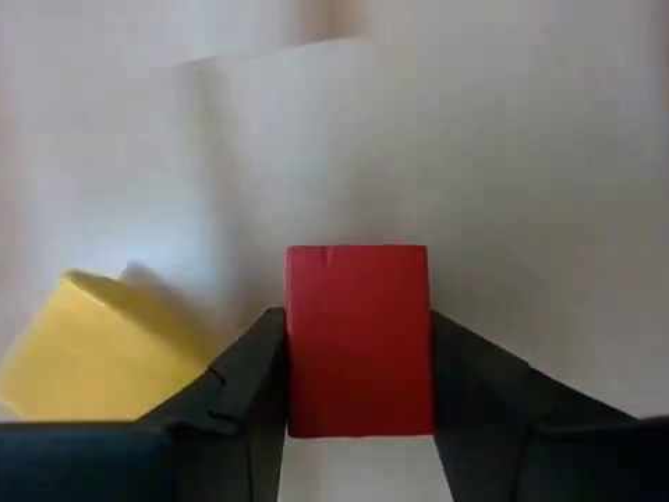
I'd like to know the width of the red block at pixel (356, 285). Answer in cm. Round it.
3 cm

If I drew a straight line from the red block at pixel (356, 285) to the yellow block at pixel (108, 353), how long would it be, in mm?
51 mm

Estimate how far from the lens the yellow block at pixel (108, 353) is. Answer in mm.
90 mm

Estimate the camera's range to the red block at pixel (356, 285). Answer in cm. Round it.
9 cm

